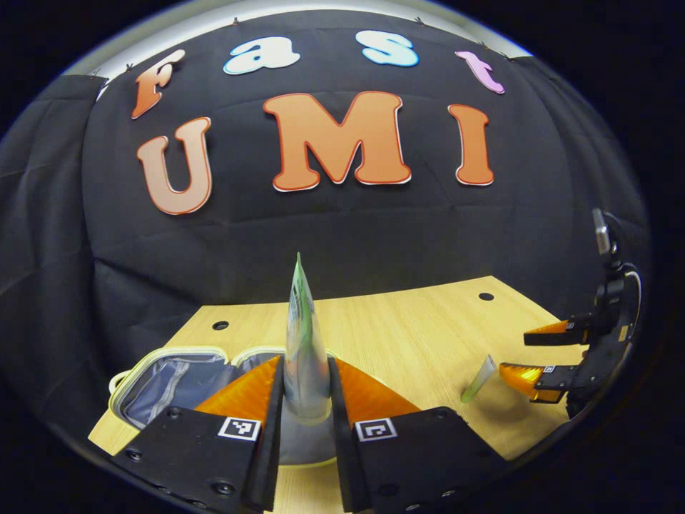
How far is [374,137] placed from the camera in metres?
0.16

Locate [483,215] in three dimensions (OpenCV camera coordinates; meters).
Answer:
(0.150, -0.049, 0.204)

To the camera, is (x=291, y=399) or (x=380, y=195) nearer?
(x=291, y=399)

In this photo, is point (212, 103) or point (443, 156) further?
point (443, 156)

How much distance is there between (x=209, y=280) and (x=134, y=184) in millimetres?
141

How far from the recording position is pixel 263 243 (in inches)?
7.49

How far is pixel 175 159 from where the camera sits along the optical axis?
0.14 metres

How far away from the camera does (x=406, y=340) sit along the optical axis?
0.16 m

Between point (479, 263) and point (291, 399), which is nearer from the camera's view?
point (291, 399)

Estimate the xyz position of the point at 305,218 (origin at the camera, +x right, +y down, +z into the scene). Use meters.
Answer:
(-0.030, -0.037, 0.185)

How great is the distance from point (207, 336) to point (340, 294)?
0.14 m

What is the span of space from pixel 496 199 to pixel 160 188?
0.33 metres

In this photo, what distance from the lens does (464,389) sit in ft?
0.34

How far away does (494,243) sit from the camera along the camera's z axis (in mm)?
220

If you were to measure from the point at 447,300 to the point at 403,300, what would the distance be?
45mm

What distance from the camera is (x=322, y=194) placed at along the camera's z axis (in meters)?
0.18

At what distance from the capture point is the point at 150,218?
0.16 m

